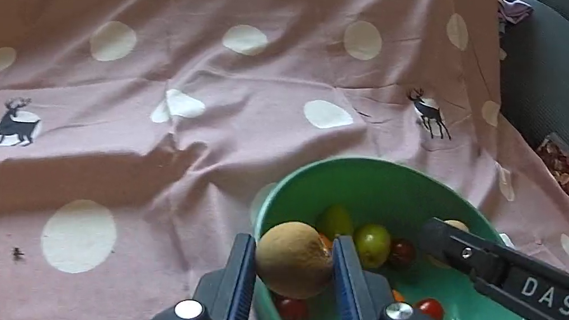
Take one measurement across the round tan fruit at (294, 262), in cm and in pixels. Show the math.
Actual size ≈ 2.8 cm
Opposite edges: (294, 221), (294, 299)
Size in pixels = 299 - 221 = 78 px
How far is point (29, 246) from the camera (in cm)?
21.0
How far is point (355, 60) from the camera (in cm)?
55.0
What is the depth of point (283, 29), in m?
0.533
